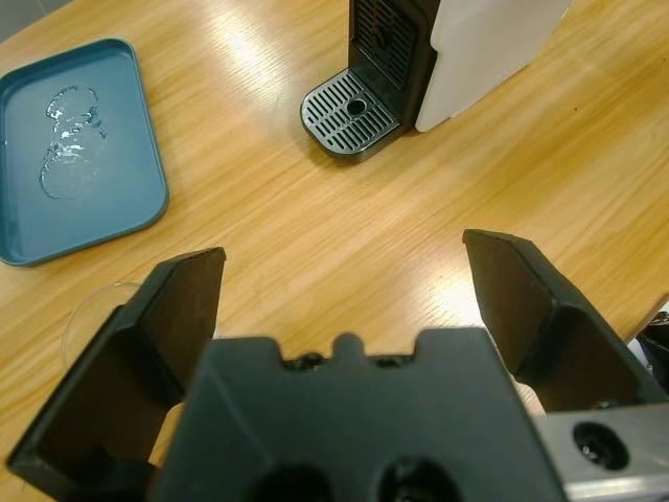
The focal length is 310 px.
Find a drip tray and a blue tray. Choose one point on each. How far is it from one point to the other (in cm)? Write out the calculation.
Drip tray: at (345, 117), depth ≈ 30.1 cm
Blue tray: at (82, 175), depth ≈ 30.7 cm
Offset across the image ≈ 26.9 cm
Depth offset = 30.7 - 30.1 = 0.6 cm
Straight-line distance = √(offset across the image² + depth offset²) = √(26.9² + 0.6²) = 26.9 cm
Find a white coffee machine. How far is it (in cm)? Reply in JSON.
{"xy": [425, 58], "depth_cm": 23.2}
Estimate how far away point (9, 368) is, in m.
0.26
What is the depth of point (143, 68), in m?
0.34
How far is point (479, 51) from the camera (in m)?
0.25
